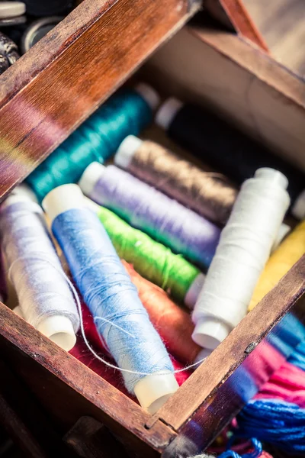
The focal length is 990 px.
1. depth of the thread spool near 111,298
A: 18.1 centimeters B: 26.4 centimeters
B
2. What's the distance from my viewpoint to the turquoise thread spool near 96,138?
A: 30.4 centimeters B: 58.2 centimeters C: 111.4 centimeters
A
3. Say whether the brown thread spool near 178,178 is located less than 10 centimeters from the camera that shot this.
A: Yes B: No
B
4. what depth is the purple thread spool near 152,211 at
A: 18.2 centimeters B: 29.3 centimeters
B
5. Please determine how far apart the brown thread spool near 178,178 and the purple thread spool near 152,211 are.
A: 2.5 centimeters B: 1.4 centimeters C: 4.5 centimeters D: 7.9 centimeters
B
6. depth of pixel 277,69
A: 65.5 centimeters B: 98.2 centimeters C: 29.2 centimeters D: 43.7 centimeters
C
